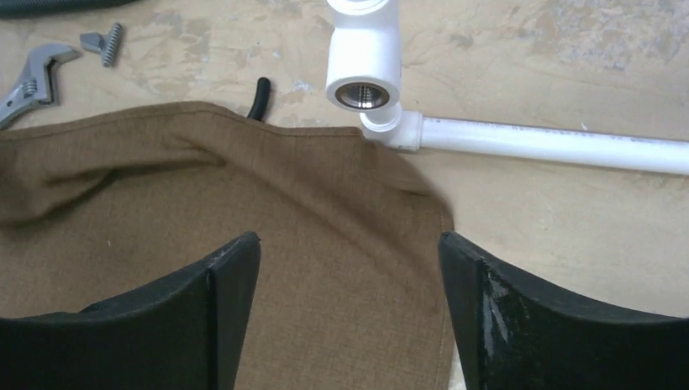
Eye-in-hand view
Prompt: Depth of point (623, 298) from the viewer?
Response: About 27.3 centimetres.

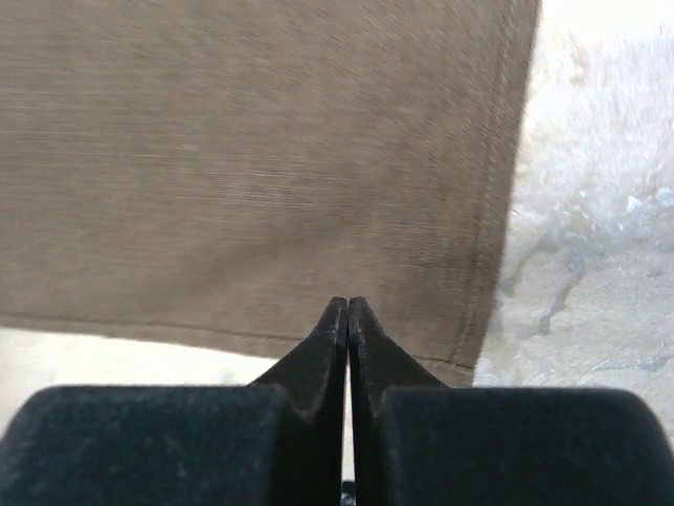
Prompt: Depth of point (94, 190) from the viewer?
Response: About 19.7 centimetres.

